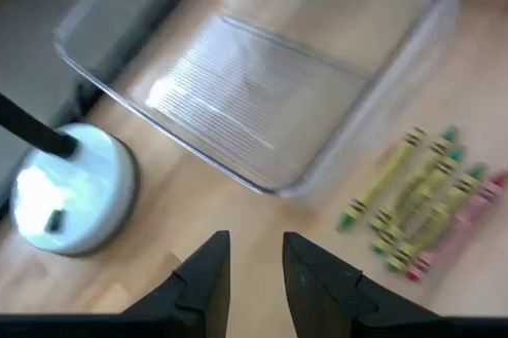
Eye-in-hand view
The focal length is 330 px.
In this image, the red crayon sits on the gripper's right.
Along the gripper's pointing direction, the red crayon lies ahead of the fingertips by 3.8 in.
